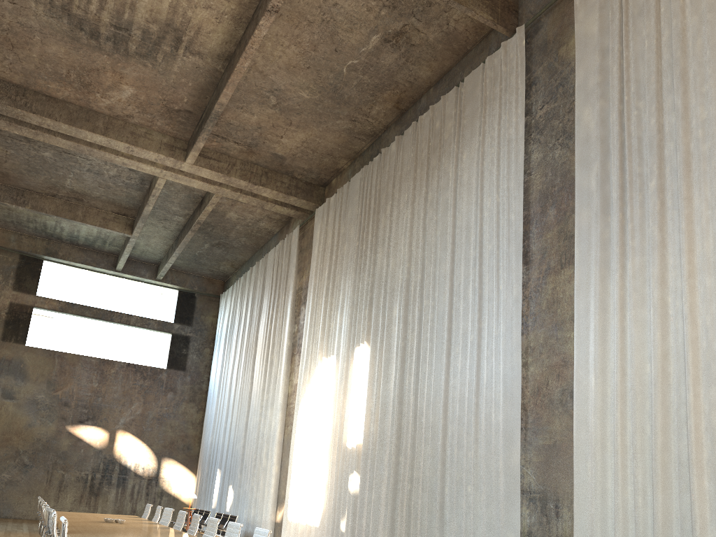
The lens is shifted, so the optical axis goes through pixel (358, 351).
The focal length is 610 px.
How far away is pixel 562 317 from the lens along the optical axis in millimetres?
7839

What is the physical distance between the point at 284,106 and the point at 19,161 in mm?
7981

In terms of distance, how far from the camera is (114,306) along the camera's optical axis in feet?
161

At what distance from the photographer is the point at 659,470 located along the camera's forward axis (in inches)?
237

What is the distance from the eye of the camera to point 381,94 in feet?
40.6

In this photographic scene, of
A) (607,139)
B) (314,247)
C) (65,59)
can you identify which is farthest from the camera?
(314,247)

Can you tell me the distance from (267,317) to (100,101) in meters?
7.06

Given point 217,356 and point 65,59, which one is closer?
point 65,59

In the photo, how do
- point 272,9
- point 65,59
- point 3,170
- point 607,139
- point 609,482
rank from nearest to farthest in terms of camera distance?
point 609,482 < point 607,139 < point 272,9 < point 65,59 < point 3,170

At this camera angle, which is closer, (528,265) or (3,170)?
(528,265)

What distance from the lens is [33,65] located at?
40.5 feet

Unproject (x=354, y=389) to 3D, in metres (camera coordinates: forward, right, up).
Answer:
(12.26, -0.08, -0.76)

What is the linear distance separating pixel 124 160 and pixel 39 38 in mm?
3354

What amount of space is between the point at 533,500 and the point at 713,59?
5280mm

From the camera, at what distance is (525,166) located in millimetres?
9049

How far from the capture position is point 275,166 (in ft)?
50.5

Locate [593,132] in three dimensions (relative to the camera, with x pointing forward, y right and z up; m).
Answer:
(7.70, 2.96, 2.75)

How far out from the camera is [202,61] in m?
11.8

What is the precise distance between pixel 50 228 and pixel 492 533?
18360 millimetres

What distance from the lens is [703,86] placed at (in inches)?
254

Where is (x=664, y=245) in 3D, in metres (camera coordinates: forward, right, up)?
(6.53, 3.26, 1.12)

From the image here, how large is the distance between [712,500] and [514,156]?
5.54 metres

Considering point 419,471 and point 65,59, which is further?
point 65,59
